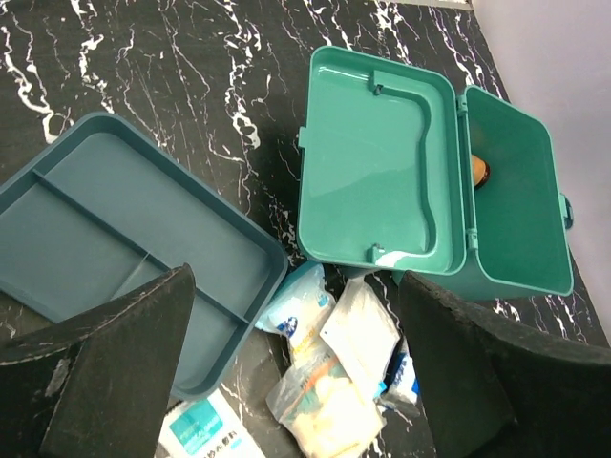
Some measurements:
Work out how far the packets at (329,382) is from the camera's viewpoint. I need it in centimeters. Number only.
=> 34.4
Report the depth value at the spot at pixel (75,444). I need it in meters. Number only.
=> 0.075
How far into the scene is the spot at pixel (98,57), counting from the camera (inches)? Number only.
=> 13.5
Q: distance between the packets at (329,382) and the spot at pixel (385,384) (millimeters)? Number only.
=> 91
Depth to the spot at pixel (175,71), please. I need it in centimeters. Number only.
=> 37.7
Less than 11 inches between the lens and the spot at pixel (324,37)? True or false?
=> false
